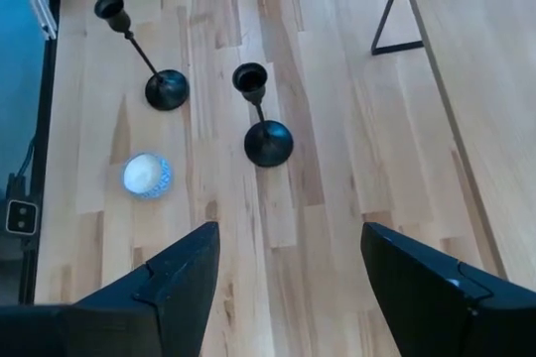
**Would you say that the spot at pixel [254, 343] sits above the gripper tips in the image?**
No

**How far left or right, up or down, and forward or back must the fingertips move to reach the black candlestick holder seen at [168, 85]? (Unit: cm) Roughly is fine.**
Left: 16 cm, up: 2 cm, forward: 40 cm

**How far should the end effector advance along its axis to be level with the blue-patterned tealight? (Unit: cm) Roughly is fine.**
32 cm

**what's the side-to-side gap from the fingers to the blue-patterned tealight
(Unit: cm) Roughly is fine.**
Left: 17 cm

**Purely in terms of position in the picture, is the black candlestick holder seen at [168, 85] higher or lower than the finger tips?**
Higher

